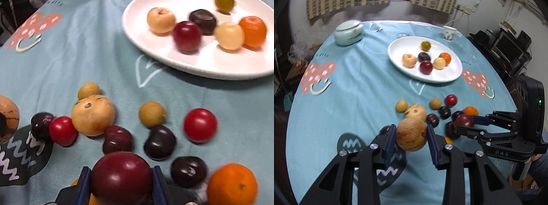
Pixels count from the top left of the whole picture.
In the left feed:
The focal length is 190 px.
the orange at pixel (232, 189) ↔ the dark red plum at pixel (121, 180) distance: 0.082 m
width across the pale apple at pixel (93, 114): 0.045 m
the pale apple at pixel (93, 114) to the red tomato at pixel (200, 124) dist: 0.098 m
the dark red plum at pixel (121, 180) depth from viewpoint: 0.104 m
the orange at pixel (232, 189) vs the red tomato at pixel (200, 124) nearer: The orange
